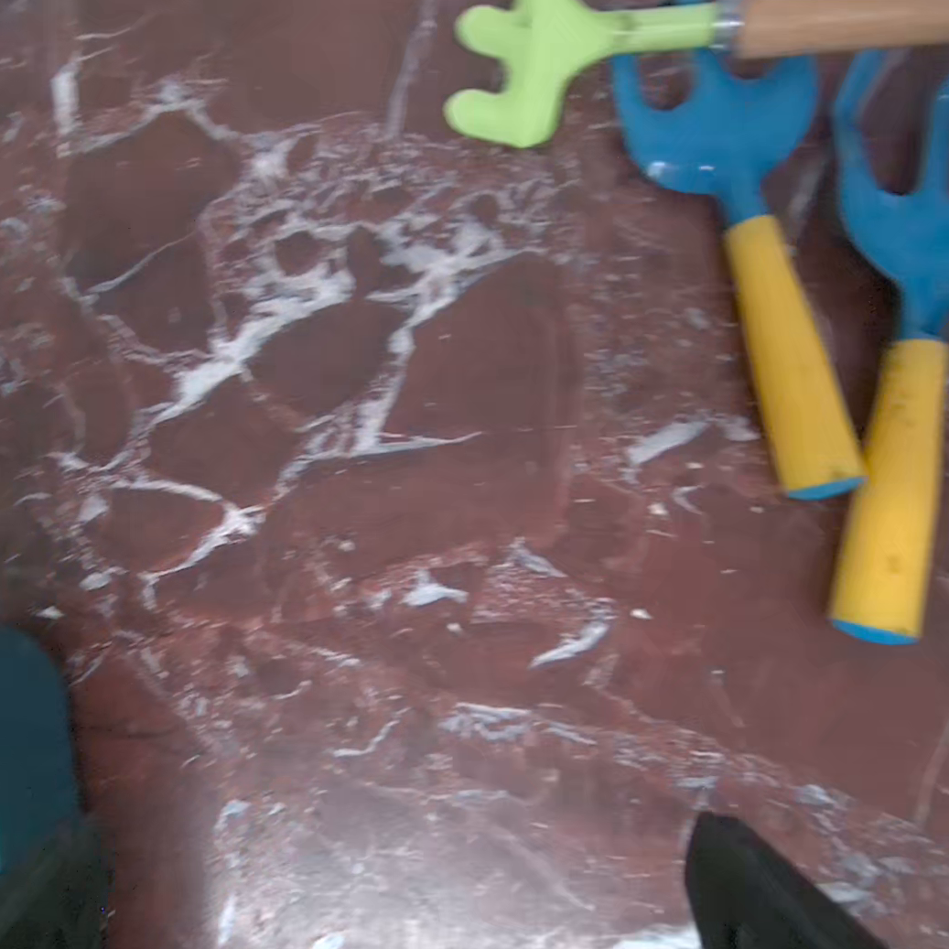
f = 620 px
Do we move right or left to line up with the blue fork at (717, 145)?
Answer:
Right, no doubt.
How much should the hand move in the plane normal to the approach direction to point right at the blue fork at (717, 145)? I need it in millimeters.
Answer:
The gripper should go 129 mm right and 94 mm up.
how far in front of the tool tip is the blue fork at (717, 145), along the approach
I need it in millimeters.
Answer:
About 220 mm, forward only.
